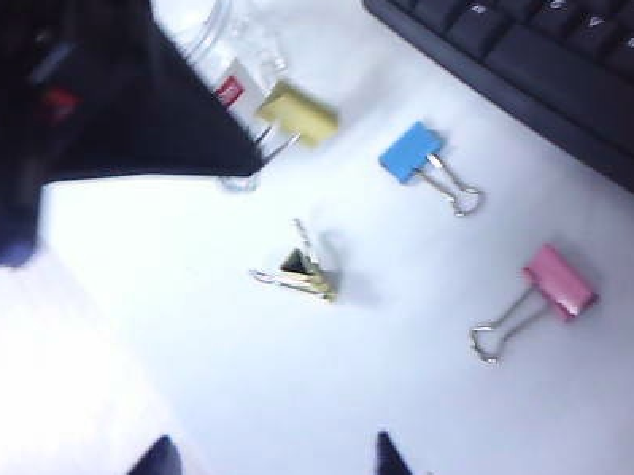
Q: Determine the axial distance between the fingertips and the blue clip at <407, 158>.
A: 20.8 centimetres.
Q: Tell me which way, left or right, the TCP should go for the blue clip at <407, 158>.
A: Right.
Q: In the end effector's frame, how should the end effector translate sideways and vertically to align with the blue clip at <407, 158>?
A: Right by 3.1 centimetres, then down by 8.1 centimetres.
